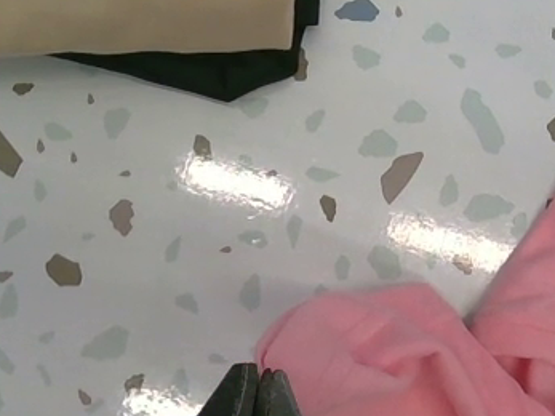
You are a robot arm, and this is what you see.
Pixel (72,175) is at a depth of 31 cm.
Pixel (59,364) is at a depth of 30 cm.
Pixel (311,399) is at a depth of 26 cm.
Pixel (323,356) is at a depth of 26 cm.
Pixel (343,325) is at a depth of 26 cm.
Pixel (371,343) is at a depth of 26 cm.
